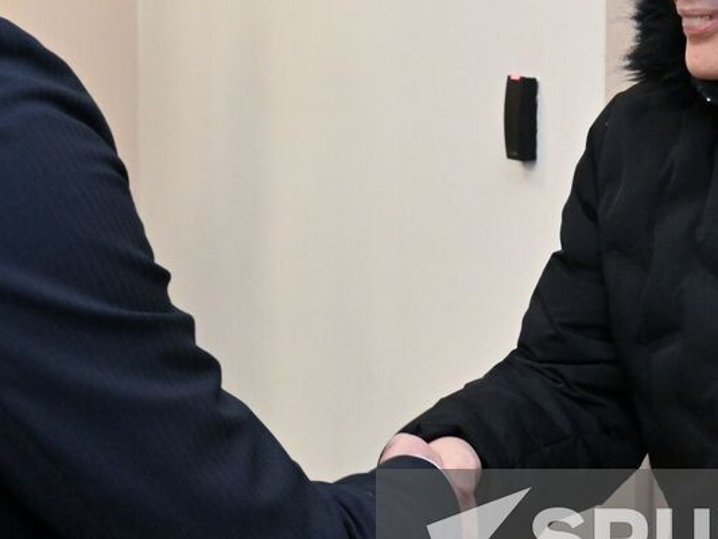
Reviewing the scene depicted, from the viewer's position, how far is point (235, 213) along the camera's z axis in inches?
135

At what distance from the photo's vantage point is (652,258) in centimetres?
145

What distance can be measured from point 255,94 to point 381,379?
857 mm

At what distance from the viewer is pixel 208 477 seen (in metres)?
1.04

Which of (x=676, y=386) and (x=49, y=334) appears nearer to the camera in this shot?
(x=49, y=334)

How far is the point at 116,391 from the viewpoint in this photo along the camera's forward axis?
99cm

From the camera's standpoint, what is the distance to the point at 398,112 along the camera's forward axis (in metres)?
2.45

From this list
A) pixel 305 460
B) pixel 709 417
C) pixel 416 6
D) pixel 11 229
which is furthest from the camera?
pixel 305 460

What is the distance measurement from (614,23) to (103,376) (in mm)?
1023

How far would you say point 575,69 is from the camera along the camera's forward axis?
1.92 meters

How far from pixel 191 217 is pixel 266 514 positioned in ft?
9.18

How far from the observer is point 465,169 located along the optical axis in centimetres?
223

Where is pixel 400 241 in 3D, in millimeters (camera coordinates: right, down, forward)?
(66, -45, 2469)

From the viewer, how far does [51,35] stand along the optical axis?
4.36 m

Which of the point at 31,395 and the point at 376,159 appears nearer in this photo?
the point at 31,395

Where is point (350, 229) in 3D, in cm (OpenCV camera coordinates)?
(-1, -7, 270)

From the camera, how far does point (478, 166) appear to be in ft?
7.20

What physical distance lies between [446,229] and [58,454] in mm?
1374

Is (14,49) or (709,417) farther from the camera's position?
(709,417)

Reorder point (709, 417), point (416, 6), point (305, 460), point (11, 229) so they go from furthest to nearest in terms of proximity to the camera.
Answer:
point (305, 460) → point (416, 6) → point (709, 417) → point (11, 229)

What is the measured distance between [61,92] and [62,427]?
22 cm

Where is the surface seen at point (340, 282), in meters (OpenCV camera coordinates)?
(-0.03, 0.02, 2.78)

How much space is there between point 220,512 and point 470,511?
1.66 feet
